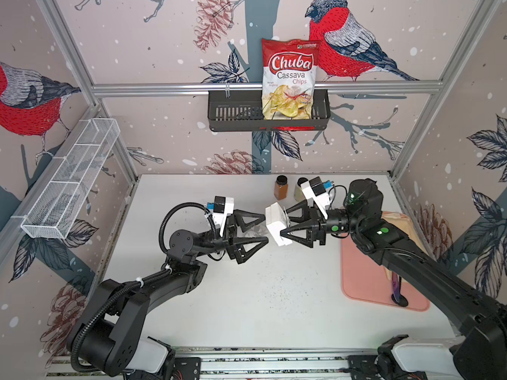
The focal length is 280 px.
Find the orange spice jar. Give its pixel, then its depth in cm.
(281, 183), 107.3 cm
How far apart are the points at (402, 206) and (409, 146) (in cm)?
24.8
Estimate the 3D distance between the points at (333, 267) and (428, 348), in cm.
40.9
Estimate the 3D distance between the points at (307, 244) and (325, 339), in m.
0.380
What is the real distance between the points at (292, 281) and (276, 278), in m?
0.055
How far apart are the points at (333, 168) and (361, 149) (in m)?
0.143
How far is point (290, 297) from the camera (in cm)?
88.5
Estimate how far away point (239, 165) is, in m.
1.243
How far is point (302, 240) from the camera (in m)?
0.629
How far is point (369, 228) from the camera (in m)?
0.610
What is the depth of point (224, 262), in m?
0.960
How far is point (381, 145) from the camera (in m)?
1.165
